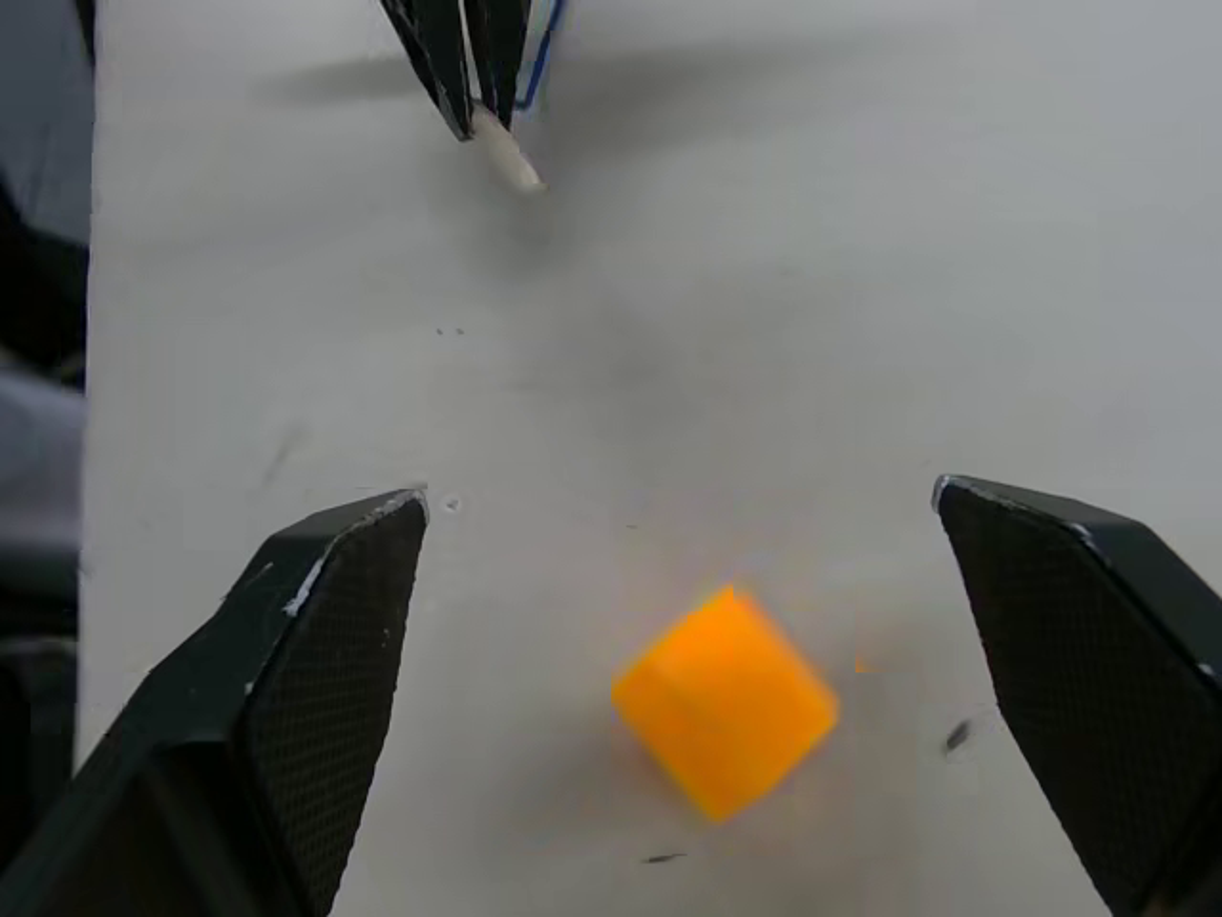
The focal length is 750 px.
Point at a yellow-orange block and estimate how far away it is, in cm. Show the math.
Pixel: (718, 698)
Edges: (666, 635), (785, 772)
Apparent size = √((785 − 666)² + (772 − 635)²) = 181 px
Actual size ≈ 2.8 cm
Depth = focal length × actual size / apparent size = 750 × 2.8 / 181 = 11.6 cm
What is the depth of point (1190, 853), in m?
0.06
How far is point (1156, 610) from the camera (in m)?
0.06
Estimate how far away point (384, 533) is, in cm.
8.7
